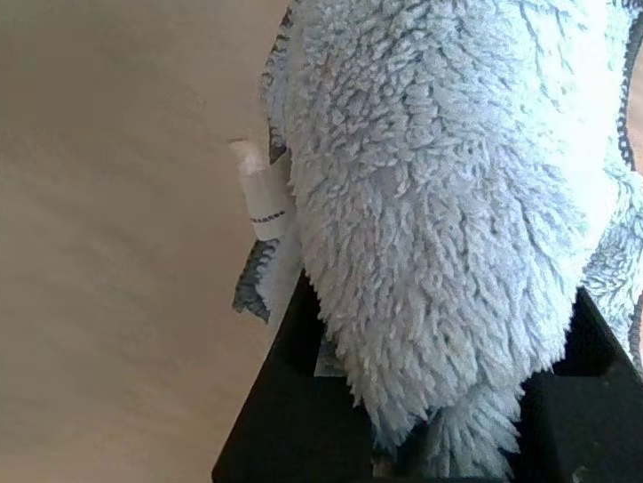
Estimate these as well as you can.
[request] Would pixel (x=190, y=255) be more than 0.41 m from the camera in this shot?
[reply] No.
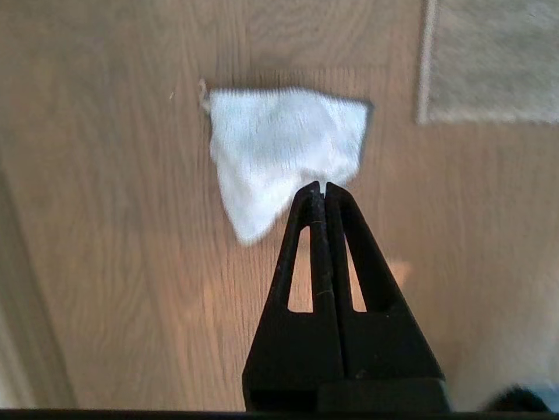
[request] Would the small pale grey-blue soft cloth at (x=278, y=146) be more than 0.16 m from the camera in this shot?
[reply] Yes.
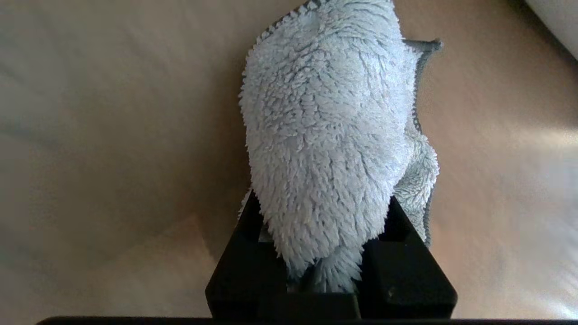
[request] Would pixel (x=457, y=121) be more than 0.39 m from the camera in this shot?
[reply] No.
